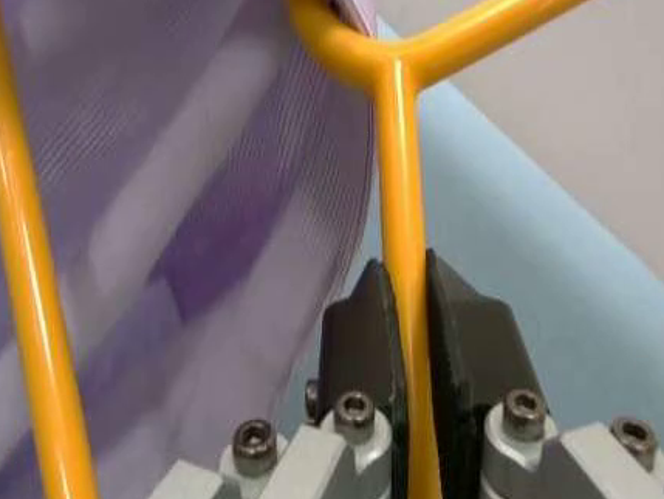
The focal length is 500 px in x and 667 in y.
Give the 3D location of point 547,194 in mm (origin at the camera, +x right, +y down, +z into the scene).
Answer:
(223, -42, 511)

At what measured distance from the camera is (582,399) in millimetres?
464

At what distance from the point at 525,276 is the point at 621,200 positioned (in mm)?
143

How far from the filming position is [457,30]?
0.139m

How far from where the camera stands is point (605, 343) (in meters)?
0.468

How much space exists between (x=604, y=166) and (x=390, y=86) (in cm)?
49.0

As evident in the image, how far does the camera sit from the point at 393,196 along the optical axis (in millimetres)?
132

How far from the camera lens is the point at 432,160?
0.522 metres

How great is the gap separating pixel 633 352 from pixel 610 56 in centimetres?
23.0

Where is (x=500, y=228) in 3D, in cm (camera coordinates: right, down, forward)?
(17.2, -1.6, 50.5)

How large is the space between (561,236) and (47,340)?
1.582ft

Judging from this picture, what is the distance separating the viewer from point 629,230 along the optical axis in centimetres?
53.4

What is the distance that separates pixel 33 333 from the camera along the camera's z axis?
0.401 feet

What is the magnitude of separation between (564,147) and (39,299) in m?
0.545

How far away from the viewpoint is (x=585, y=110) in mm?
534

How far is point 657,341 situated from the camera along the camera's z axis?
0.465m

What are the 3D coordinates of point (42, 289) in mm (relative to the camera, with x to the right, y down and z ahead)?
(-70, 7, 126)
